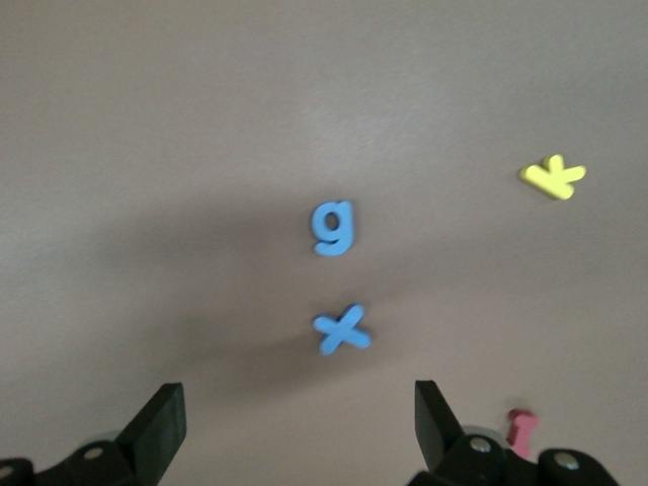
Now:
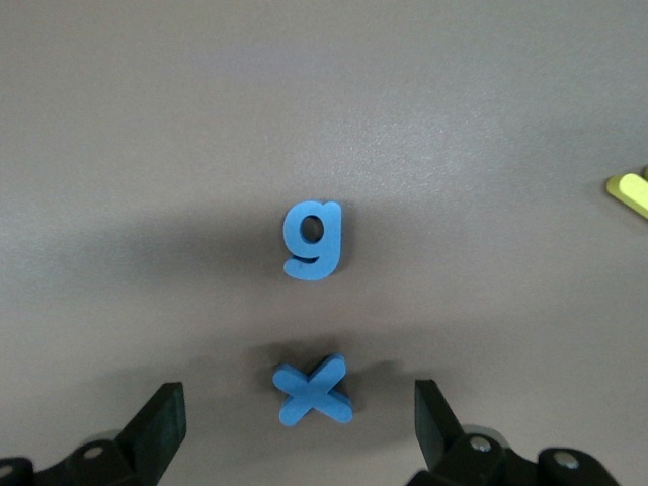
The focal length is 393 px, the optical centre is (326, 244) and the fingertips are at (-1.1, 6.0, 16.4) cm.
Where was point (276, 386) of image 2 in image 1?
[316, 329]
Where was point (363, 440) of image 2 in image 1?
[379, 358]
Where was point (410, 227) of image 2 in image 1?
[398, 212]
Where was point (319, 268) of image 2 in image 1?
[339, 246]
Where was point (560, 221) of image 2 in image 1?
[492, 199]
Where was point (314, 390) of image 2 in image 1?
[342, 328]
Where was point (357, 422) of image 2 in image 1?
[374, 346]
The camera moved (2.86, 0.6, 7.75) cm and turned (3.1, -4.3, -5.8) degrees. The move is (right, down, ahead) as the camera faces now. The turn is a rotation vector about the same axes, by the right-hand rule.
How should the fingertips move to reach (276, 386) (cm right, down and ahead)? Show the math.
Same point in image 1: (316, 329)
Lens distortion: small
Without the rotation = (316, 329) rotated by (-3.1, 4.3, 5.8) degrees = (336, 352)
Shift in x = 336 - 276 = 60 px
Pixels from centre = 336 - 326 = 10 px
Depth = (focal length * move right - pixels from centre * move ahead) / shift = (393 * 2.86 - 10 * 7.75) / 60 = (1123.98 - 77.5) / 60 = 1046.48 / 60 = 17.4 cm
Right of the camera = (x - centre x) * depth / focal length = (276 - 326) * 17.4 / 393 = -2.2 cm
Down from the camera = (y - centre y) * depth / focal length = (386 - 244) * 17.4 / 393 = 6.3 cm
Offset = (right, down, depth) - fingertips = (-2.2, 6.3, 17.4) - (-1.1, 6.0, 16.4) = (-1.1, 0.3, 1.0) cm
If I closed now, would that point be between the fingertips? maybe
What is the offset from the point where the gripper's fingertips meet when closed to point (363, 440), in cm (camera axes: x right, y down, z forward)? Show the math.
Same point in image 1: (379, 358)
Lens distortion: small
Without the rotation = (379, 358) rotated by (-3.1, 4.3, 5.8) degrees = (397, 389)
Shift in y = 389 - 440 = -51 px
Pixels from centre = 389 - 244 = 145 px
Depth = (focal length * move down - pixels from centre * move ahead) / shift = (393 * 0.6 - 145 * 7.75) / (-51) = (235.8 - 1123.75) / (-51) = -887.95 / (-51) = 17.4 cm
Right of the camera = (x - centre x) * depth / focal length = (363 - 326) * 17.4 / 393 = 1.6 cm
Down from the camera = (y - centre y) * depth / focal length = (440 - 244) * 17.4 / 393 = 8.7 cm
Offset = (right, down, depth) - fingertips = (1.6, 8.7, 17.4) - (-1.1, 6.0, 16.4) = (2.7, 2.7, 1.0) cm
If I closed now, would that point be between the fingertips? no
